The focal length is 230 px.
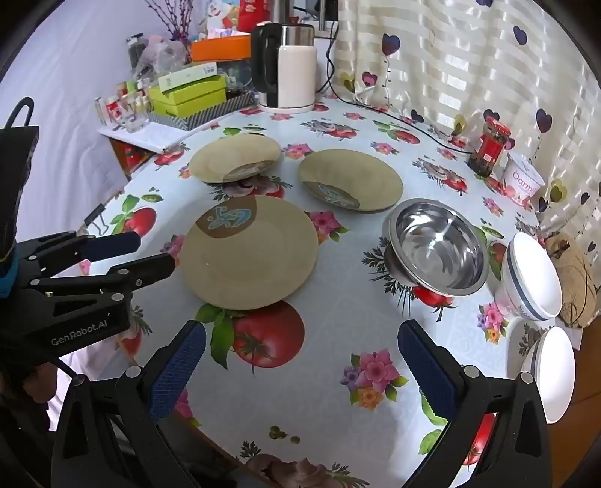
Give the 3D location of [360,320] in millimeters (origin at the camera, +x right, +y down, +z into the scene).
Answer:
(56, 61, 206)

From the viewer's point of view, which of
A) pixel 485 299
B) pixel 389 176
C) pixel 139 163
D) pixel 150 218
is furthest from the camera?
pixel 139 163

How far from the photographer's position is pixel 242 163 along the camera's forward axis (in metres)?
0.333

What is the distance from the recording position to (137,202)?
30.2cm

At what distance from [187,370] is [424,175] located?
42.2 cm

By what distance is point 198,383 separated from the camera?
166mm

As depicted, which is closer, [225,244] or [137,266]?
[137,266]

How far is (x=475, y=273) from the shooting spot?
198 millimetres

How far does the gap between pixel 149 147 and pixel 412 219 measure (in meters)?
0.576

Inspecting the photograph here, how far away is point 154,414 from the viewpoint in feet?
0.163

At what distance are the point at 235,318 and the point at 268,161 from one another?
22.8 centimetres

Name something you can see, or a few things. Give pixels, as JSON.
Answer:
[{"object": "plain white bowl", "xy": [556, 372]}]

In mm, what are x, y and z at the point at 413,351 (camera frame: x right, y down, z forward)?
(51, 43, 88)

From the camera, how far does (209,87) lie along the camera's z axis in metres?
0.432

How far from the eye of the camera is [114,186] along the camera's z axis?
84.4 cm

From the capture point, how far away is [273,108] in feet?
1.543

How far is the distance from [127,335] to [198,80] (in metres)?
0.561

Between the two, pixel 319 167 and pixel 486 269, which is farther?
pixel 319 167
